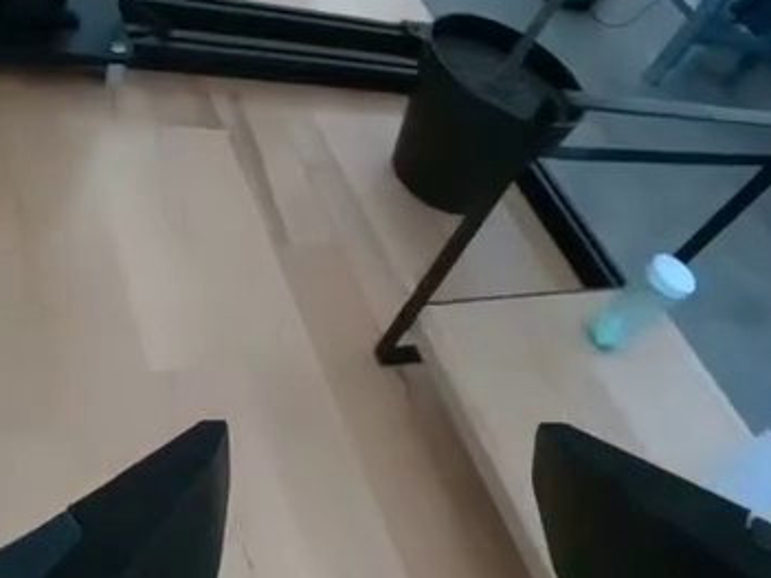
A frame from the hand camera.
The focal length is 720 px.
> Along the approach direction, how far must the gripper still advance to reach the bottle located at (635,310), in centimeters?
28.4
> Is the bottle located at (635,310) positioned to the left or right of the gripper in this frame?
right
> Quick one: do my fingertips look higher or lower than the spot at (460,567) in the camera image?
higher
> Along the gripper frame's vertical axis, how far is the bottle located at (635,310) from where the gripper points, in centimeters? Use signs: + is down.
6.9
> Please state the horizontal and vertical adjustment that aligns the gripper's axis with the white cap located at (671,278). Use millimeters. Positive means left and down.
[-180, 46]
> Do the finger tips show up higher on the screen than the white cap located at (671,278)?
no
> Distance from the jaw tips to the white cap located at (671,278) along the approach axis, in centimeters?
27.1
